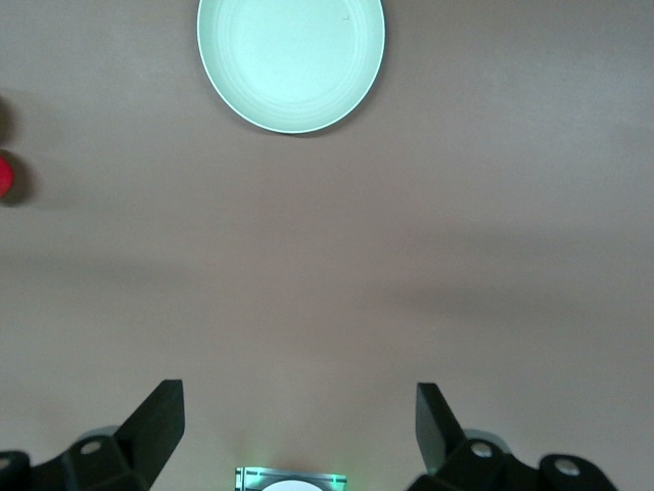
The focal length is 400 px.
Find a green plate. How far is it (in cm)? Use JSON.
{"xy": [291, 61], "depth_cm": 49.9}
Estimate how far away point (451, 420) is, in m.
0.119
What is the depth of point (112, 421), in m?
0.653
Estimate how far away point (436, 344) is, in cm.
60.5
